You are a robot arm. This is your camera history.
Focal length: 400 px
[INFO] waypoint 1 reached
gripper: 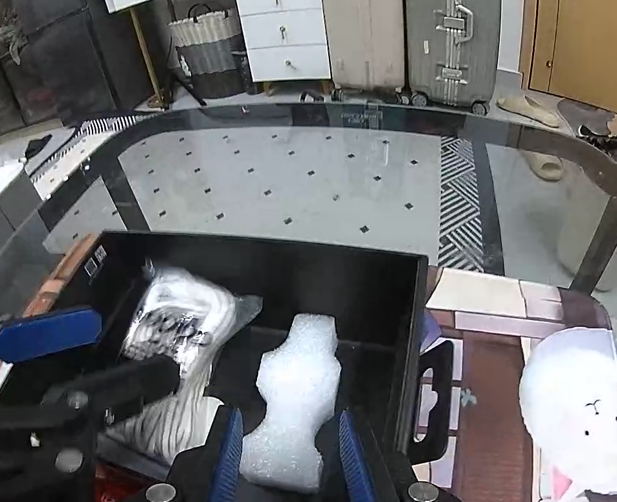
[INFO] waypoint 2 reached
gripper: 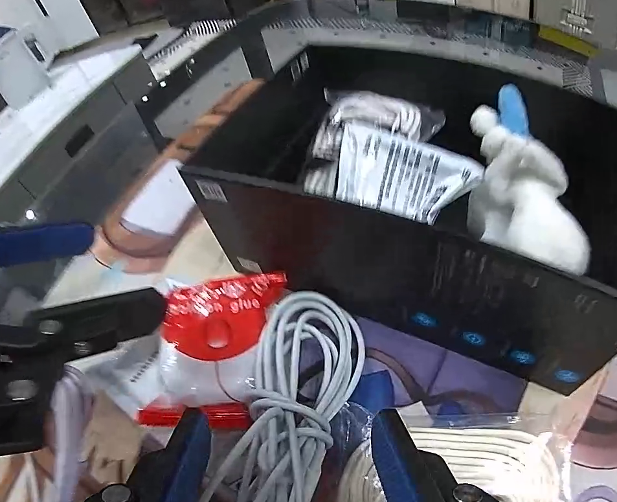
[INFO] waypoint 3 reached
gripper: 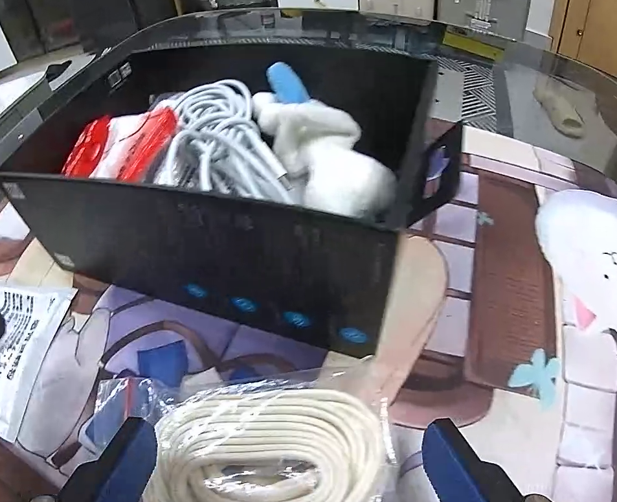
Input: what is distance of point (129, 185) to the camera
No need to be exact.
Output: Looks like 12 cm.
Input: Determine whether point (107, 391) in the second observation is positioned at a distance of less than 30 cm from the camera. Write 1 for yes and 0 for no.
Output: 1
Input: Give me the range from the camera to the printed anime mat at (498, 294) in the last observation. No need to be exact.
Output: Its depth is about 17 cm.
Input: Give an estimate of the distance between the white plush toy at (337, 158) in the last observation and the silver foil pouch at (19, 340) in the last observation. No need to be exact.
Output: 18 cm or so.
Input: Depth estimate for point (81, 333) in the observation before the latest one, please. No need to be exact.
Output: Depth: 11 cm.
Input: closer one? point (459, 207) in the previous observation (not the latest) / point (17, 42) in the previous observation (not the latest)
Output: Point (459, 207) in the previous observation (not the latest) sits closer.
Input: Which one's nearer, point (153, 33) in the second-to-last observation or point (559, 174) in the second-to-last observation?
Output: Point (559, 174) in the second-to-last observation, by the look of it.
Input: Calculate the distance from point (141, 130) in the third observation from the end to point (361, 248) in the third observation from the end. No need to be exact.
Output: It comes to 50 cm.
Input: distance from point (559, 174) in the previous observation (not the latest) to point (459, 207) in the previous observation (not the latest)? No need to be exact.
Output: ~5 cm
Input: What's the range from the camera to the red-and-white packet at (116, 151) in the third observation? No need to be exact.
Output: The depth is 16 cm.
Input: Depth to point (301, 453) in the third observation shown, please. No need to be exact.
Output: Maybe 11 cm.
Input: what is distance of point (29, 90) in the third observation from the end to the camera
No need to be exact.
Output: Roughly 188 cm.
